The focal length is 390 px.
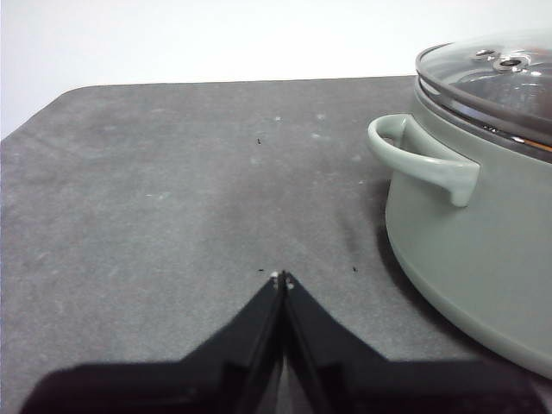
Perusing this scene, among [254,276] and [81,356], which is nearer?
[81,356]

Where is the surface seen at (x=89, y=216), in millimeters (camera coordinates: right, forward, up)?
(-180, 367, -9)

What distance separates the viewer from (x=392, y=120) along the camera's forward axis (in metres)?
0.245

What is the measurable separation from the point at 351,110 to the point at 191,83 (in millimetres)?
321

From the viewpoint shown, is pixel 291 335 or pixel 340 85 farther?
pixel 340 85

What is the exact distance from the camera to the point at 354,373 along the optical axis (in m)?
0.055

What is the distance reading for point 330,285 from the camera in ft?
0.940

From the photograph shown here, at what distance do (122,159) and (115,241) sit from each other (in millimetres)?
169

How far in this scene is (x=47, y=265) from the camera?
311mm

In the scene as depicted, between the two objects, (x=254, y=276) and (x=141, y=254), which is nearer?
(x=254, y=276)

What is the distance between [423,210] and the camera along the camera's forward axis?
230 mm

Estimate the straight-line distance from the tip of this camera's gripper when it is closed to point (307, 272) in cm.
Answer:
16.9

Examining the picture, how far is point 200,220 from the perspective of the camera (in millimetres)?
360

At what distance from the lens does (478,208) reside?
194 mm

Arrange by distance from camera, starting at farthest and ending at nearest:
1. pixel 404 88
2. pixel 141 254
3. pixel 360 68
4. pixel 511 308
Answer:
pixel 360 68
pixel 404 88
pixel 141 254
pixel 511 308

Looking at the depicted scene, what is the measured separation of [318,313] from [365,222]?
261 mm

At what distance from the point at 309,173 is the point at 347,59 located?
16.08 inches

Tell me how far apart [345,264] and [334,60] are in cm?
54.6

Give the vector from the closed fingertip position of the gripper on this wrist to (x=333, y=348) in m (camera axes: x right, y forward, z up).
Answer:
(0.011, -0.050, -0.003)

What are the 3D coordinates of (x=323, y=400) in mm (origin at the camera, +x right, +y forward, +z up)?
(7, 68, -34)

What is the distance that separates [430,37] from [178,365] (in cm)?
80.9

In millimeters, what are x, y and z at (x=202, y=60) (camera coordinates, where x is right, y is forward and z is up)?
(-148, 724, 271)

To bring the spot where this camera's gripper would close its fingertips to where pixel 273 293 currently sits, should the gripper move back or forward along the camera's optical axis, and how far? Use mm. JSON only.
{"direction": "back", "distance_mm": 20}

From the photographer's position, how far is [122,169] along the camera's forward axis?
1.464 feet

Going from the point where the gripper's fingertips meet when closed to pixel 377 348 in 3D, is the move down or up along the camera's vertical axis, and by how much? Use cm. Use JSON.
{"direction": "down", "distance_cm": 6.0}

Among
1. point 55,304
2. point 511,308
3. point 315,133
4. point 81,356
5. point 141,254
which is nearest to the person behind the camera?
point 511,308

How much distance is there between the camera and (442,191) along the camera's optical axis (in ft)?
0.678
